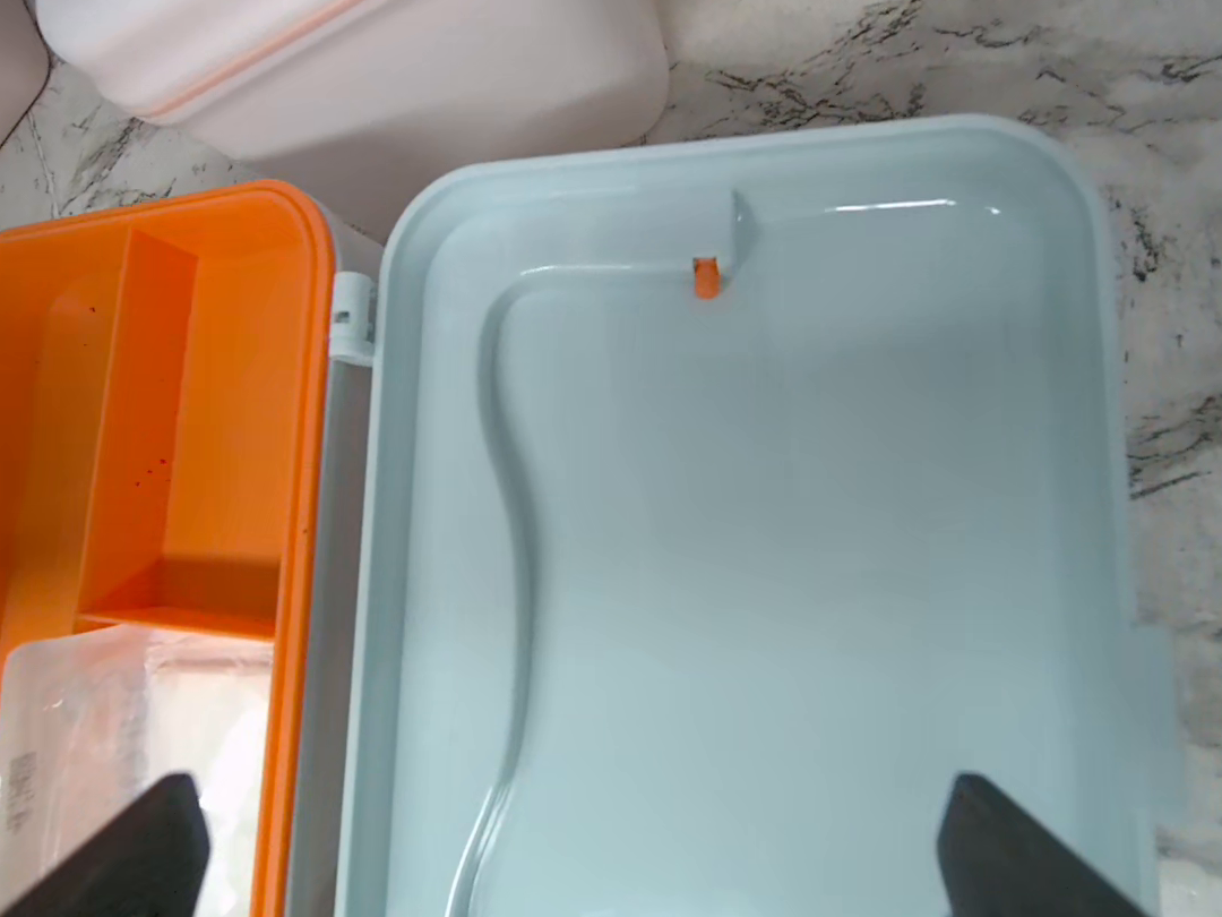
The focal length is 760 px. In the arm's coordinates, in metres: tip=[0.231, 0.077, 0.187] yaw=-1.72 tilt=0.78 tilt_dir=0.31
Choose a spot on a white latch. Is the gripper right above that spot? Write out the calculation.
White latch: pixel (350, 285)
Spot straight below the gripper: (730, 718)
Offset right in the image ≈ -0.081 m
Offset up in the image ≈ 0.093 m
Image right, in the arm's axes = (cos(yaw), sin(yaw)) = (cos(-1.72), sin(-1.72)) = (-0.149, -0.989)
Image up, in the arm's axes = (-sin(yaw), cos(yaw)) = (0.989, -0.149)
Move = offset right × image right + offset up × image up = -0.081 × (-0.149, -0.989) + 0.093 × (0.989, -0.149) = (0.104, 0.066) m
Target = tip + move = (0.231, 0.077) + (0.104, 0.066) = (0.335, 0.143) m
Length of the move = √(0.104² + 0.066²) = 0.123 m
Lined up (within 0.02 m)? 0.123 ≥ 0.02, so no
